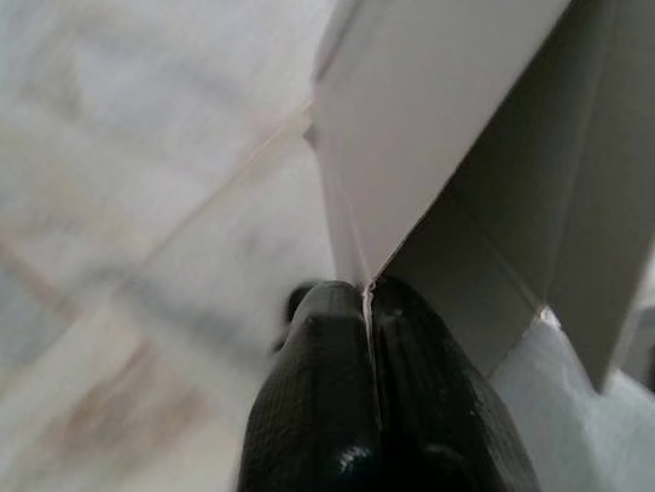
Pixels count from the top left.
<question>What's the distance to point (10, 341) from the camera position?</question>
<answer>61.7 cm</answer>
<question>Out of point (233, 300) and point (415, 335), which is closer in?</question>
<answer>Point (415, 335)</answer>
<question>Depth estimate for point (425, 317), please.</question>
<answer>7.6 cm</answer>
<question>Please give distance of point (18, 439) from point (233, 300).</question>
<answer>33.3 cm</answer>
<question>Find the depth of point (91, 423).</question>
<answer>62.9 cm</answer>
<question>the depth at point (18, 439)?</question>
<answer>62.5 cm</answer>
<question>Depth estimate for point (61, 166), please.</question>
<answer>60.9 cm</answer>
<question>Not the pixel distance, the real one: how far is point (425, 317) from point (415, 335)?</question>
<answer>0.5 cm</answer>
